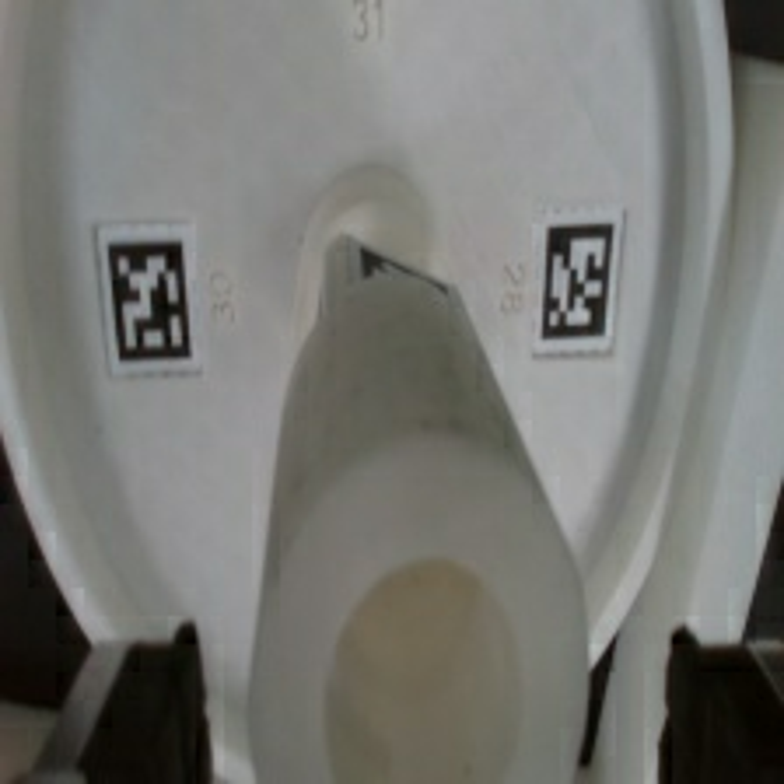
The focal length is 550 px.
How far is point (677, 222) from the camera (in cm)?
16.1
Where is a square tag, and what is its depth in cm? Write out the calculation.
Location: (148, 271)
Opposite edges: (104, 301), (195, 296)
Span in pixels = sqrt((195 - 104)**2 + (301 - 296)**2) = 91 px
Physical span ~ 2.5 cm
Distance from the camera = focal length * physical span / span in pixels = 550 * 2.5 / 91 = 15.1 cm
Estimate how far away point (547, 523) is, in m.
0.063
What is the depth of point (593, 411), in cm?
17.7
